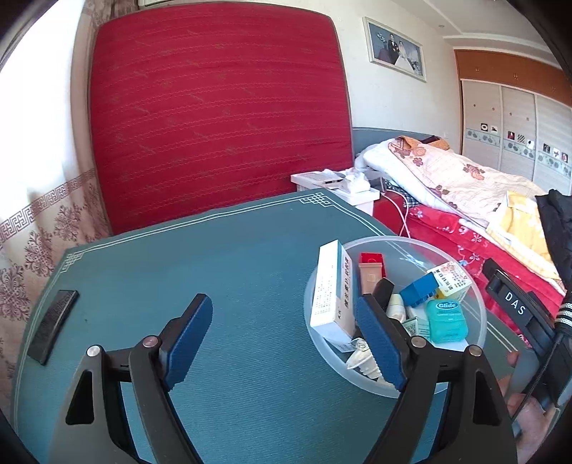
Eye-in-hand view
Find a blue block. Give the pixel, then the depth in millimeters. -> (420, 289), 183 mm
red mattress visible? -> Yes.
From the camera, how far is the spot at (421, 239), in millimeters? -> 1173
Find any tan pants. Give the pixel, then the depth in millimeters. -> Not in the image.
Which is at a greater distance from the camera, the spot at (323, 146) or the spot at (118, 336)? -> spot at (323, 146)
